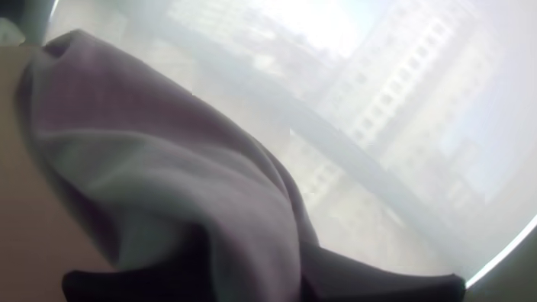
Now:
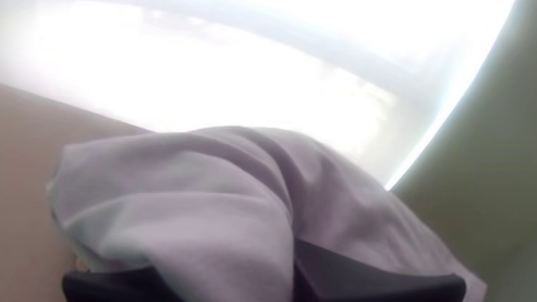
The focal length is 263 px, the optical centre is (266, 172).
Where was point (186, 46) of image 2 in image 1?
[315, 184]
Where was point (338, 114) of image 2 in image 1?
[401, 267]
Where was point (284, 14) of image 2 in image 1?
[399, 191]
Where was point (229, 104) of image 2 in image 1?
[328, 239]
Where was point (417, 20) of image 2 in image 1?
[482, 214]
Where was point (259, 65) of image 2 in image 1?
[364, 220]
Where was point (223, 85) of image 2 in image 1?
[330, 224]
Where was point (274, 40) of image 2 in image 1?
[384, 206]
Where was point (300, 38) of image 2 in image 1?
[401, 211]
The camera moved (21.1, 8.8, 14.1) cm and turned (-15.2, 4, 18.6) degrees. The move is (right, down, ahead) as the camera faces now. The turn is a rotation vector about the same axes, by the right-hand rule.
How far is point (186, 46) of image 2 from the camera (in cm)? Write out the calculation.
Same point in image 1: (315, 184)
Lens distortion: too large to triangulate
Depth by eye ≈ 46.2 cm
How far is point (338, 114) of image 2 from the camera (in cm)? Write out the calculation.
Same point in image 1: (401, 267)
Lens distortion: too large to triangulate
Depth by eye ≈ 53.1 cm
